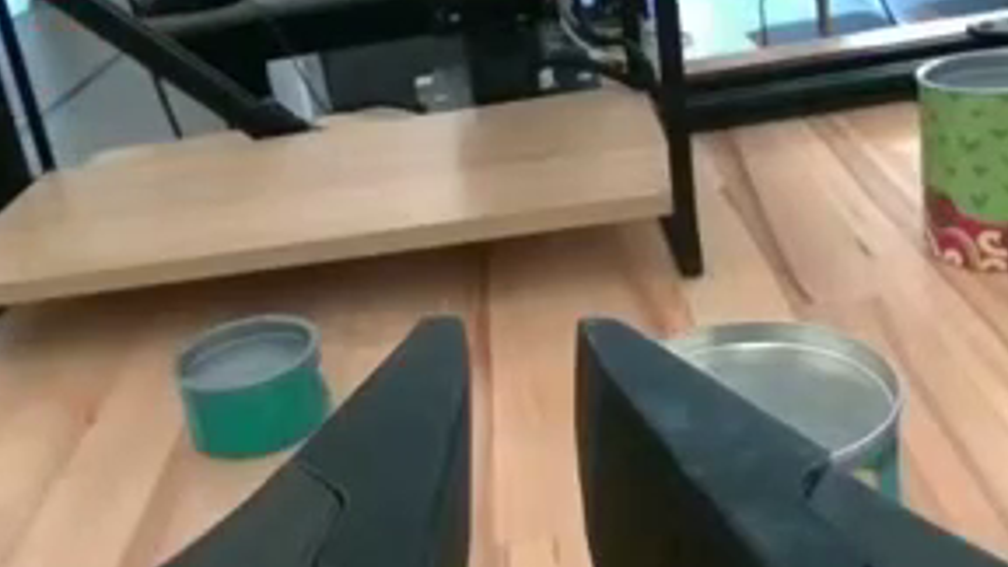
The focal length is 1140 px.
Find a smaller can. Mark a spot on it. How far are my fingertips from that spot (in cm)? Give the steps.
Where the fingertips would meet: at (533, 362), depth: about 10.9 cm
Smaller can: at (988, 92), depth: about 49.0 cm
Ahead = object depth - fingertip depth = 49.0 - 10.9 = 38.1 cm
Right of the fingertips: about 23.5 cm
Down from the fingertips: about -5.1 cm
Distance = sqrt(ahead^2 + right^2 + down^2) = sqrt(38.1^2 + 23.5^2 + (-5.1)^2) = 45.1 cm
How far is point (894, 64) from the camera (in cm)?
77.0
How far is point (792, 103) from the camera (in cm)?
75.6
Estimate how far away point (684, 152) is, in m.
0.543
